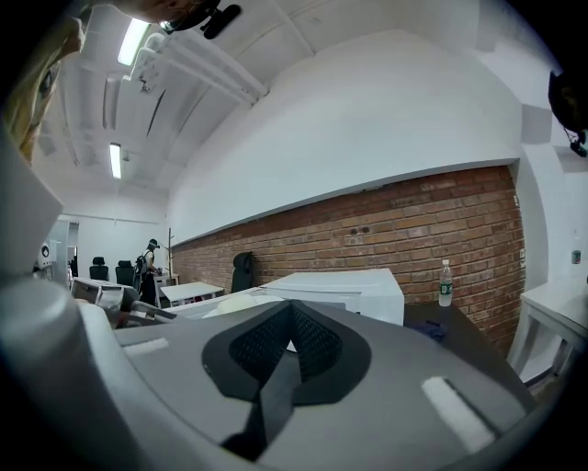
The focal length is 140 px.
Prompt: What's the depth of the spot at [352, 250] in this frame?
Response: I'd estimate 80.9 cm.

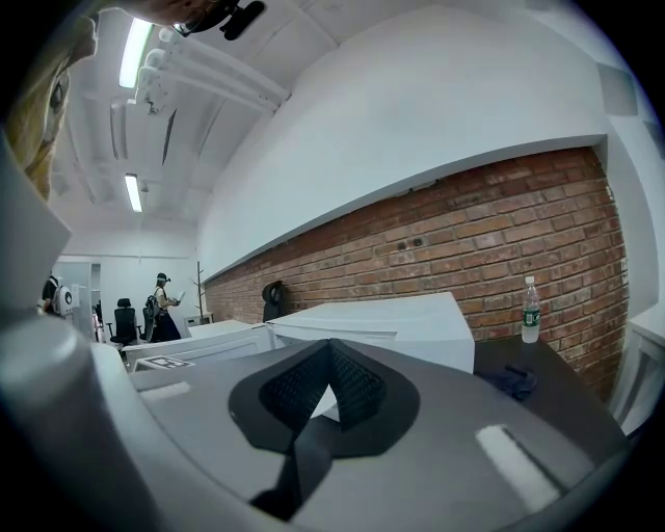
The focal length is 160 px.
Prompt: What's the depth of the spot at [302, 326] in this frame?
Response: I'd estimate 33.0 cm.

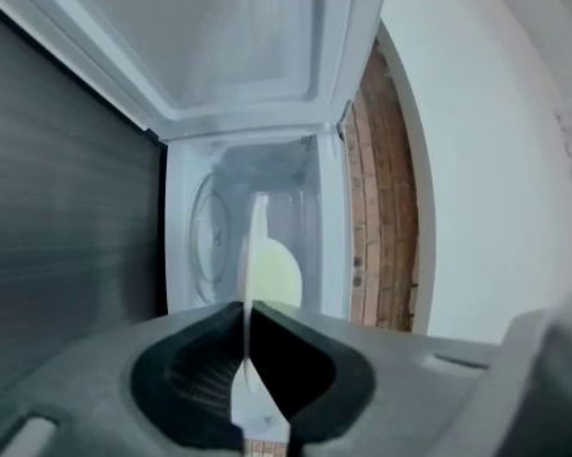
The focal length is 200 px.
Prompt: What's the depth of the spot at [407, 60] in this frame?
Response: I'd estimate 60.0 cm.

